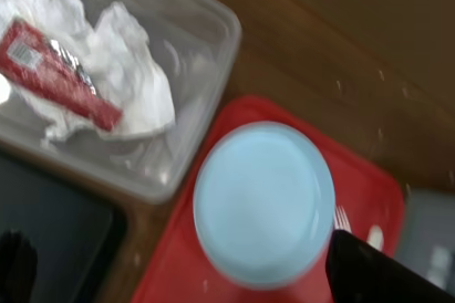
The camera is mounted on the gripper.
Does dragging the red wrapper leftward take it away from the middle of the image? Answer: yes
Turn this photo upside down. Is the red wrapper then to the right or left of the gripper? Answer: right
